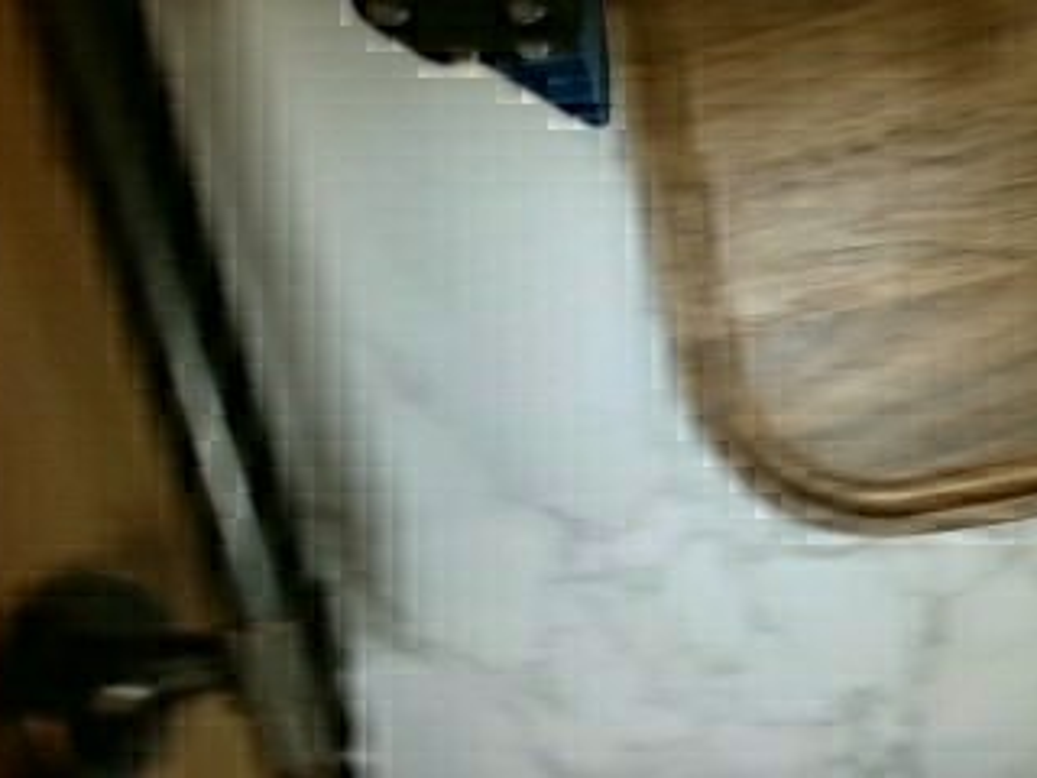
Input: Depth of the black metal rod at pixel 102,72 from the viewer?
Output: roughly 0.18 m
